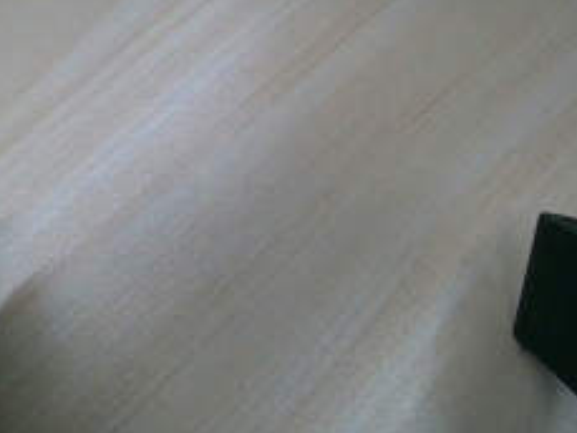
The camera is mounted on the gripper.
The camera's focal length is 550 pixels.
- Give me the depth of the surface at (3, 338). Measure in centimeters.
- Around 9.5 centimeters
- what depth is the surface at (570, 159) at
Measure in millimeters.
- Around 129 millimeters
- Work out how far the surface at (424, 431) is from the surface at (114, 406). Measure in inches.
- Around 2.1 inches
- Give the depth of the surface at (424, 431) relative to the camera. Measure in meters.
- Around 0.101 meters
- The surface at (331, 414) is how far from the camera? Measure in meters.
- Around 0.099 meters
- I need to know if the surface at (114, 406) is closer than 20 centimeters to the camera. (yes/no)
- Yes
